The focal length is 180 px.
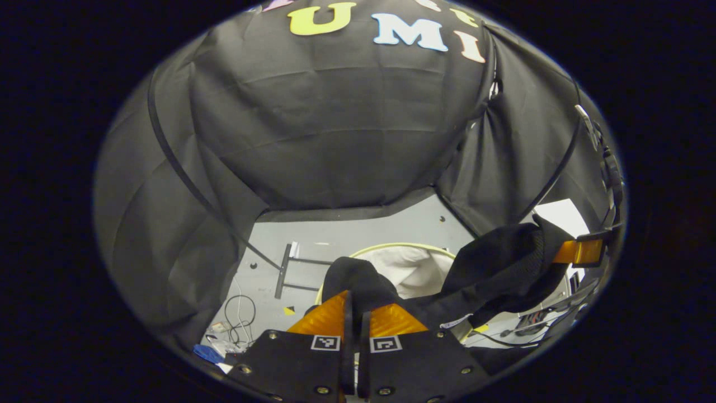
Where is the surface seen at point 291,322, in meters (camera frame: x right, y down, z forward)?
(-0.287, 0.578, 0.570)

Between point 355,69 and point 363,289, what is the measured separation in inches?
27.95

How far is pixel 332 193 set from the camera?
89.4 cm

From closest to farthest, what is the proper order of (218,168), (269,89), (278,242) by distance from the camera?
(269,89), (218,168), (278,242)

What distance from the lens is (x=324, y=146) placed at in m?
0.701

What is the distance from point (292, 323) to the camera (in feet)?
1.858

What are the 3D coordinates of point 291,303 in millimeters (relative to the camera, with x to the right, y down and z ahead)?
(-294, 496, 636)

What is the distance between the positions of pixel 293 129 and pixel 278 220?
0.564 m

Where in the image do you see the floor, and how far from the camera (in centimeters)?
(358, 224), 91.7 centimeters

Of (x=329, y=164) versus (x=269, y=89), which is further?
(x=329, y=164)

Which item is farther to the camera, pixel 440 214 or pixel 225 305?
pixel 440 214

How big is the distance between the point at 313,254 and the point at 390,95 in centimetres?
85.0

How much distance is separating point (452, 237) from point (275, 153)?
0.984 meters

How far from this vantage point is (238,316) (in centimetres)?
53.9

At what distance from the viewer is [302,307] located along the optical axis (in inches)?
24.62

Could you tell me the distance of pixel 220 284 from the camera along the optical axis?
58.5 centimetres

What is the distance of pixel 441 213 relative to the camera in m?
0.951

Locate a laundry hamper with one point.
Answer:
(408, 266)

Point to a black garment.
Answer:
(492,268)

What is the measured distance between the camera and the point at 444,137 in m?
0.710
